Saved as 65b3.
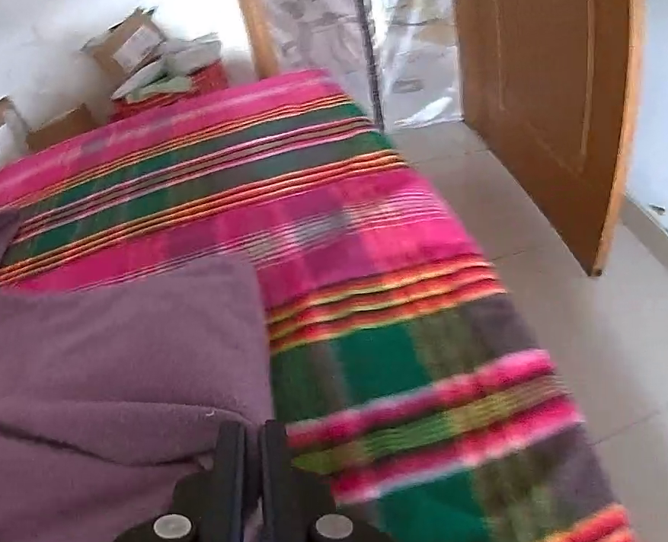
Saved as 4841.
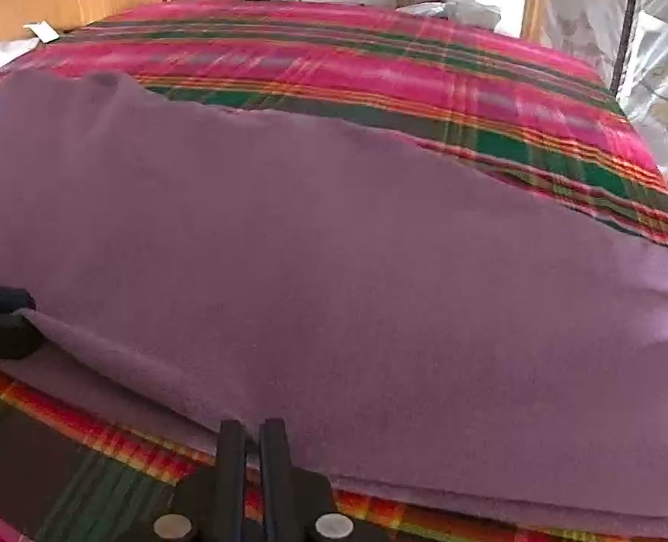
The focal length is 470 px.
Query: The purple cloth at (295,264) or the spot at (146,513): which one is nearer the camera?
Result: When the purple cloth at (295,264) and the spot at (146,513) are compared by distance to the camera, the closer is the spot at (146,513).
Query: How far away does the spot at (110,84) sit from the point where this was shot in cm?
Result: Relative to the camera, the spot at (110,84) sits at a depth of 26.9 cm.
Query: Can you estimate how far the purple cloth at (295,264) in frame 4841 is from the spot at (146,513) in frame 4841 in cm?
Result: Taking depth into account, the spot at (146,513) in frame 4841 and the purple cloth at (295,264) in frame 4841 are 10.1 cm apart.
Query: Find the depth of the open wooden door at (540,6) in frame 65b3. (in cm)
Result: The distance between the lens and the open wooden door at (540,6) in frame 65b3 is 107.9 cm.
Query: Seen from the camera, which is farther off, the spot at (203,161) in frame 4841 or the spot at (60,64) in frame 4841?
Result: Comparing the spot at (203,161) in frame 4841 with the spot at (60,64) in frame 4841, the object at greater depth is the spot at (60,64) in frame 4841.
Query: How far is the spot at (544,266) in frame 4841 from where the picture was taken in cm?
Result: The distance between the lens and the spot at (544,266) in frame 4841 is 18.2 cm.
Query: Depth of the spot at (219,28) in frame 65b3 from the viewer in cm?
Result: The range from the camera to the spot at (219,28) in frame 65b3 is 127.3 cm.
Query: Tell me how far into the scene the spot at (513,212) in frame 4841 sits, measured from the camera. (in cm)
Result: The picture puts the spot at (513,212) in frame 4841 at a depth of 20.4 cm.
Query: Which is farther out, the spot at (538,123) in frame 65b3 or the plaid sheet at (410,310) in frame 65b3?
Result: Given the spot at (538,123) in frame 65b3 and the plaid sheet at (410,310) in frame 65b3, the farther one from the lens is the spot at (538,123) in frame 65b3.
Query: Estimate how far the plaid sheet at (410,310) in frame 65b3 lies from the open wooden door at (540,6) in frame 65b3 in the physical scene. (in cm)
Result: From the open wooden door at (540,6) in frame 65b3 to the plaid sheet at (410,310) in frame 65b3 it is 128.7 cm.
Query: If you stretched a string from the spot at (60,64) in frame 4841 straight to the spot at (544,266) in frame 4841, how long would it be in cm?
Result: The vector from the spot at (60,64) in frame 4841 to the spot at (544,266) in frame 4841 has a length of 54.2 cm.
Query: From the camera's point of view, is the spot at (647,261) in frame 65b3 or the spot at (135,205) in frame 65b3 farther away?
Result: Between the spot at (135,205) in frame 65b3 and the spot at (647,261) in frame 65b3, the greater distance from the camera belongs to the spot at (647,261) in frame 65b3.
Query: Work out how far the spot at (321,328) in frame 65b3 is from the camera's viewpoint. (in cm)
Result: The distance between the lens and the spot at (321,328) in frame 65b3 is 21.8 cm.
